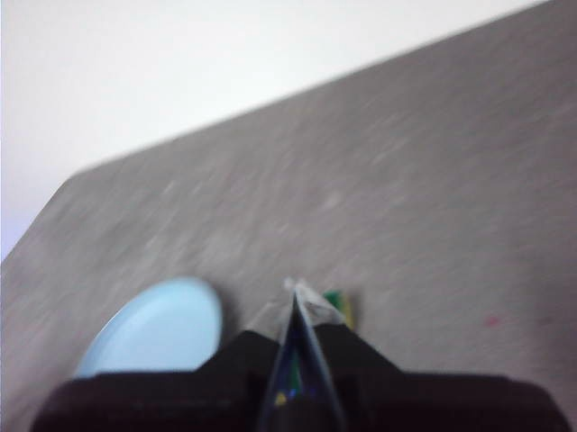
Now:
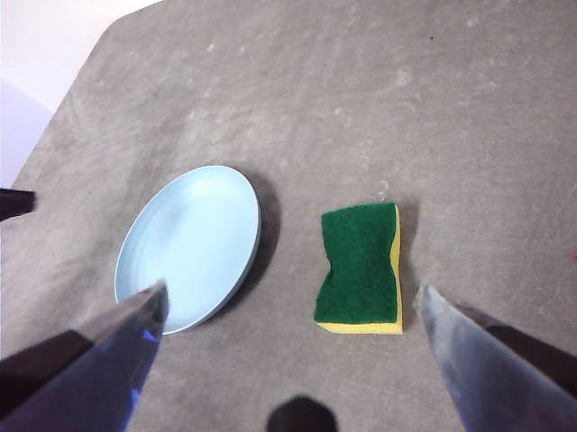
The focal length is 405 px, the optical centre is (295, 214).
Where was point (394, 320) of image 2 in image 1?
hidden
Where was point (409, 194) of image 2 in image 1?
[351, 287]
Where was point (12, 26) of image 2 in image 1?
out of view
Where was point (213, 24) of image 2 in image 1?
[169, 171]
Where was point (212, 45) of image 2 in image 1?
[168, 188]
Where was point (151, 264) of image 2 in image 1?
hidden
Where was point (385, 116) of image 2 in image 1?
[323, 229]
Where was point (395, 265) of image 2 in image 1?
hidden
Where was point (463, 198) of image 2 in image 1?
[395, 286]
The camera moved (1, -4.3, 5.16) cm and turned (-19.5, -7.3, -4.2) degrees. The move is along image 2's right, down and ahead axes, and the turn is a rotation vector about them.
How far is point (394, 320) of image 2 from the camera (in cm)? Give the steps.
Match in image 1: hidden, so can't triangulate
Estimated depth: about 29.2 cm
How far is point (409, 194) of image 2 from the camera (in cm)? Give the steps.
Match in image 1: (351, 287)
Lens distortion: small
Corrected for the turn = (351, 287) rotated by (19.5, 7.3, 4.2) degrees = (404, 154)
Shift in y = 154 - 194 = -40 px
Pixels from centre = 154 - 214 = -60 px
Depth = (focal length * move down - pixels from centre * move ahead) / shift = (405 * (-4.3) - (-60) * 5.16) / (-40) = (-1741.5 - (-309.6)) / (-40) = -1431.9 / (-40) = 35.8 cm
